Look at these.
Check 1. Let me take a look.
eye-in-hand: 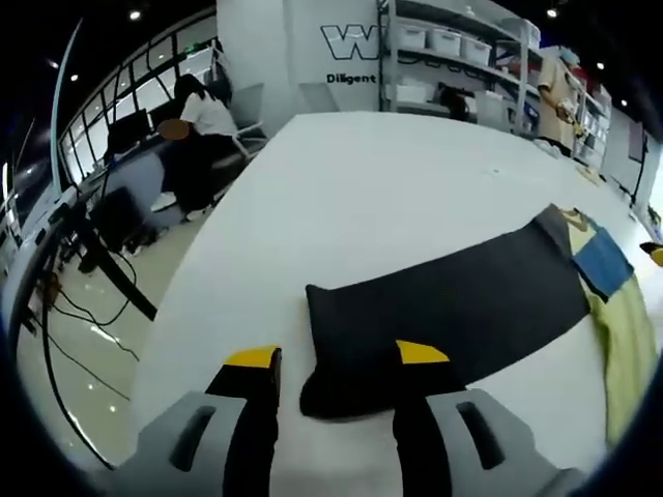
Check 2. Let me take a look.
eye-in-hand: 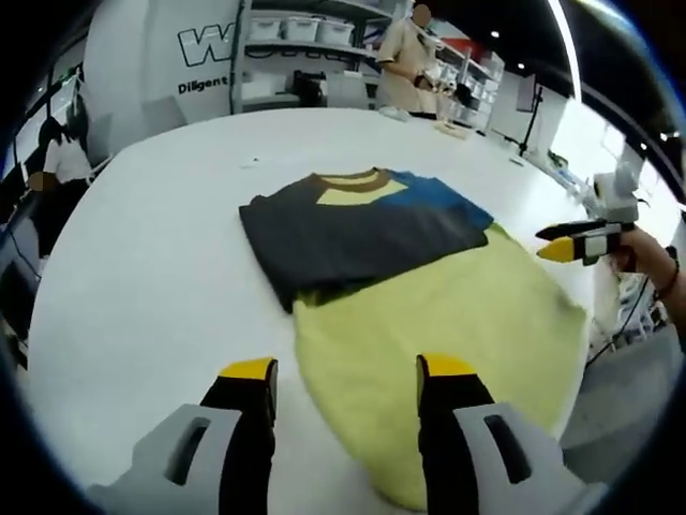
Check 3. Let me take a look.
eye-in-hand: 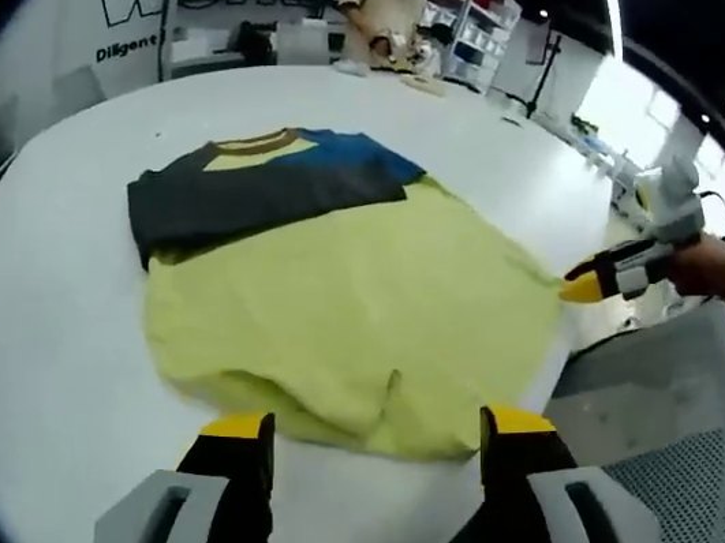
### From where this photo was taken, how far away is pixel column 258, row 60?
157.1 centimeters.

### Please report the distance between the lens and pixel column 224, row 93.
52.9 centimeters.

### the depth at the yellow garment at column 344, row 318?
19.8 centimeters.

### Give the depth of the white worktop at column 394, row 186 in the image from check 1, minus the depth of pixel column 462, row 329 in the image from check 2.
10.2 centimeters.

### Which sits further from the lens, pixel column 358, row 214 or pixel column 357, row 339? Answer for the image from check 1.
Pixel column 358, row 214.

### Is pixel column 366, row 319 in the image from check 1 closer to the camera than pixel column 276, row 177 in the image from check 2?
Yes.

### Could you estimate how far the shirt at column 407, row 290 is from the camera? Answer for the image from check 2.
19.9 centimeters.

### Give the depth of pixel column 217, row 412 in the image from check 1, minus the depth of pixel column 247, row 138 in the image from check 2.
-41.1 centimeters.

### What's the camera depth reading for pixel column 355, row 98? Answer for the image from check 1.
200.8 centimeters.

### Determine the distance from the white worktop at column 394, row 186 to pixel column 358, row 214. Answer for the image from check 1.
8.1 centimeters.

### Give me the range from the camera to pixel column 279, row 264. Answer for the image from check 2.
18.3 centimeters.

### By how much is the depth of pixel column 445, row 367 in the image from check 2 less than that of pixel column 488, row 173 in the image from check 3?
36.6 centimeters.

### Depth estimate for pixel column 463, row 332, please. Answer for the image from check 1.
12.6 centimeters.

